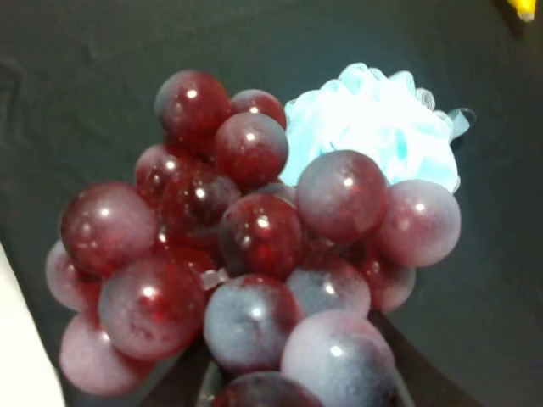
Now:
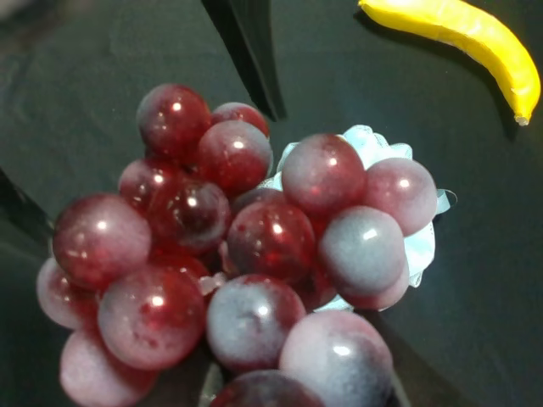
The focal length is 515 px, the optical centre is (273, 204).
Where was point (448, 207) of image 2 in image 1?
[467, 126]
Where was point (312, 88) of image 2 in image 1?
[299, 40]
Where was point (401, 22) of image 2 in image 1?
out of view
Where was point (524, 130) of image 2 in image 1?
[532, 25]
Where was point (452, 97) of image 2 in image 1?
[447, 11]
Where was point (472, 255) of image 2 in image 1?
[504, 169]
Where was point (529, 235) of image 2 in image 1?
out of view
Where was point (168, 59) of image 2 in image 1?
[147, 50]
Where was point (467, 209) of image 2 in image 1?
[489, 123]
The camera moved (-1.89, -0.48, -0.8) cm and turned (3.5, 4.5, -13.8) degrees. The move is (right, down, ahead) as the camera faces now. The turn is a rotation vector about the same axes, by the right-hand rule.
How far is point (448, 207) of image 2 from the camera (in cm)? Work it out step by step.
In image 1: (467, 126)
Lens distortion: small
Corrected for the turn = (467, 126) rotated by (-3.5, -4.5, 13.8) degrees = (430, 201)
Disparity in x = 430 - 448 = -18 px
Pixels from centre = 430 - 273 = 157 px
Depth = (focal length × move right - pixels from centre × move ahead) / disparity = (515 × (-1.89) - 157 × (-0.8)) / (-18) = (-973.35 - (-125.6)) / (-18) = -847.75 / (-18) = 47.1 cm
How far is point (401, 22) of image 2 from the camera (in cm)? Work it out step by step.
In image 1: out of view, so can't triangulate
Estimated depth ≈ 49.0 cm
